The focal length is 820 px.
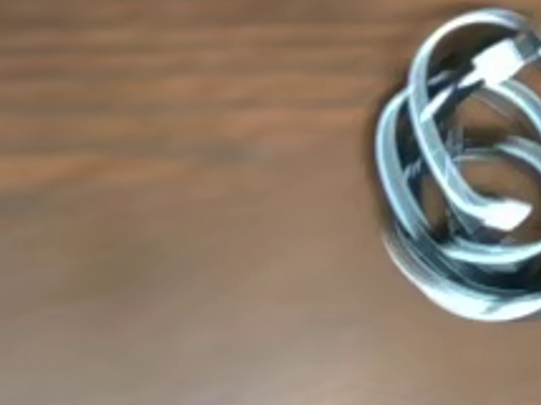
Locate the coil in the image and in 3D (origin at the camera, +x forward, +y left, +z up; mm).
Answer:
(491,202), at (346, -96, 0)

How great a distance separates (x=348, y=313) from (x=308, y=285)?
2.1cm

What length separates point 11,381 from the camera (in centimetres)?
32.7

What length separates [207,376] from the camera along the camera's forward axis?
33.6 centimetres

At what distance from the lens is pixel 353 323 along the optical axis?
0.346 meters

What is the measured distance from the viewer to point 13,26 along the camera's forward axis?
1.108 ft

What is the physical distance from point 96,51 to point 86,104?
0.071 feet

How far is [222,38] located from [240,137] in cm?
4.2

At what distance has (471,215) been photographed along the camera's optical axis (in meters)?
0.339

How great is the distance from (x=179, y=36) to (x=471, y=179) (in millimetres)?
139

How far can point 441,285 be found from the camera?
0.342 metres

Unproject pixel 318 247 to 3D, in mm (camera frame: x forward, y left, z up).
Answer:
(346, -21, -19)

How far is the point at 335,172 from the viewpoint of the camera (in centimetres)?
35.0

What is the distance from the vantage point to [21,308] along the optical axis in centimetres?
32.9

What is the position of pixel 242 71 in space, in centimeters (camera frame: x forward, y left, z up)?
(34.9, 1.0, 5.4)
